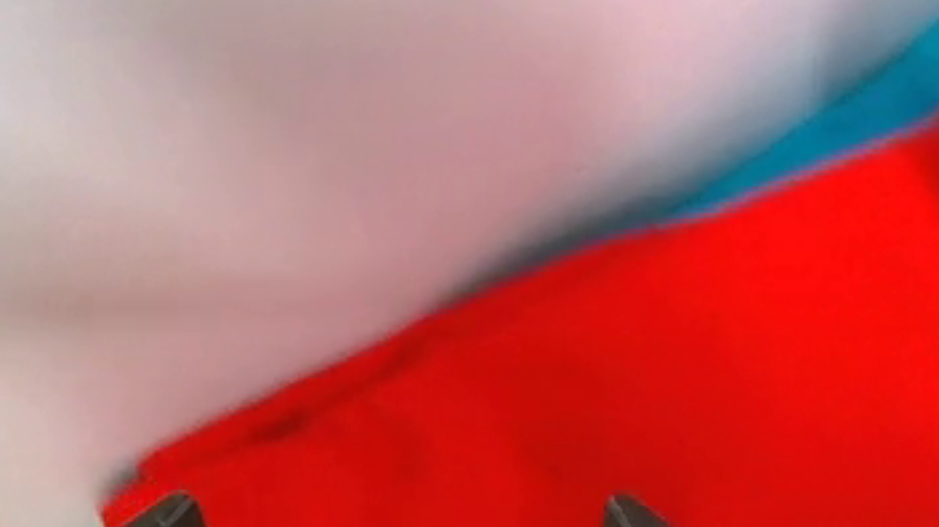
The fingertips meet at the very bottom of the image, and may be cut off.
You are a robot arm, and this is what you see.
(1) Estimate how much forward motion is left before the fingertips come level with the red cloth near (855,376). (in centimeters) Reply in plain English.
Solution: Moving straight along its axis, the tool tip reaches the level of the red cloth after 6.5 cm.
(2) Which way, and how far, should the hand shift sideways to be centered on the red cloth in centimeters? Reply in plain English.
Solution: Centering the tool tip on the red cloth calls for a sideways translation of 9.6 cm right.
